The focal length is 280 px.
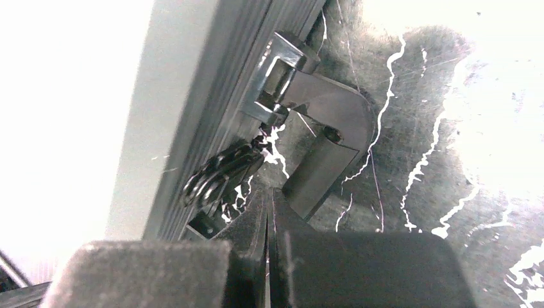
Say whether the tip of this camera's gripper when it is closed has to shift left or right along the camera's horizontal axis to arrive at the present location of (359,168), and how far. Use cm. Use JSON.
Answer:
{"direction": "right", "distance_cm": 5.8}

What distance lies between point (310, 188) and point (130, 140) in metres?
0.096

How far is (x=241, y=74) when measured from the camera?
0.341 feet

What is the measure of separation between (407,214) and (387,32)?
0.099 metres

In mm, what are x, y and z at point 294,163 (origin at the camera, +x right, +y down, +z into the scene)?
(14, 4, 179)

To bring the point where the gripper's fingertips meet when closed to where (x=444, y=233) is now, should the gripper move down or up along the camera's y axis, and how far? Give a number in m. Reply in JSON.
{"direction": "down", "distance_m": 0.025}

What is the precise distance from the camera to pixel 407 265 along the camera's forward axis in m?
0.032

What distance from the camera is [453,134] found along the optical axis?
134mm

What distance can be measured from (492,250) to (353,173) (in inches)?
3.15

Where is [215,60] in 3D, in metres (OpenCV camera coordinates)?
(-0.017, -0.029, 0.083)

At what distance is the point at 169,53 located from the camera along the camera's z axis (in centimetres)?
7.5

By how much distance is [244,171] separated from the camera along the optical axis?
15.3 cm

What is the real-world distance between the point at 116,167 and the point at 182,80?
4.1 cm

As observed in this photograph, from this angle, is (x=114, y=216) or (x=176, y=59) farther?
(x=114, y=216)

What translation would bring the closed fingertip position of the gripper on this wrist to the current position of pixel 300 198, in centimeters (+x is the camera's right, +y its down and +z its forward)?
(2.3, 0.6, 0.9)

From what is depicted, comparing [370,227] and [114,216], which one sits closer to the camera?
[114,216]

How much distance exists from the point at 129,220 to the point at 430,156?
145 mm

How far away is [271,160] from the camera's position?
0.611 ft

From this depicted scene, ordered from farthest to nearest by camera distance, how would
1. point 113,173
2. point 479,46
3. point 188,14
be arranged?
point 479,46, point 113,173, point 188,14

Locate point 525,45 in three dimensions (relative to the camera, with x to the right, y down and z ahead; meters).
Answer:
(0.103, -0.045, 0.112)

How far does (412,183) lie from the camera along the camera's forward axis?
5.94 inches

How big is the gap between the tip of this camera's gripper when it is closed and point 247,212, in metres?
0.045

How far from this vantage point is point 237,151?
14.9cm

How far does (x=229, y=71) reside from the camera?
0.097m

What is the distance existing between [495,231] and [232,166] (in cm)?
13.9

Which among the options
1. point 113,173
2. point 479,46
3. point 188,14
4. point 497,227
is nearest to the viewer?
point 188,14

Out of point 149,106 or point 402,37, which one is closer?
point 149,106
